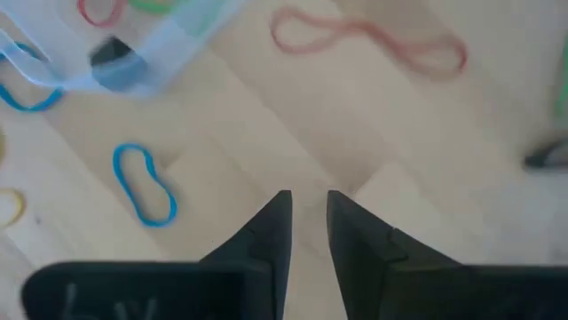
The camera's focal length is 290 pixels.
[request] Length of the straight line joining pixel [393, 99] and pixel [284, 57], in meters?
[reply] Looks like 0.089 m.
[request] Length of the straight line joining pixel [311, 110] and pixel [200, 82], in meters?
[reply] Looks like 0.091 m.
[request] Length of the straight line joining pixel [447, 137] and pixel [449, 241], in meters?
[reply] Looks like 0.078 m.
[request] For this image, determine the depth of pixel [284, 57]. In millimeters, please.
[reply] The camera is 223 mm from pixel [284, 57].
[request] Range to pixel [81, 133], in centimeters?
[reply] Roughly 23.7 cm from the viewpoint.
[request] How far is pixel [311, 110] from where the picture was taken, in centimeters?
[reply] Close to 22.2 cm.
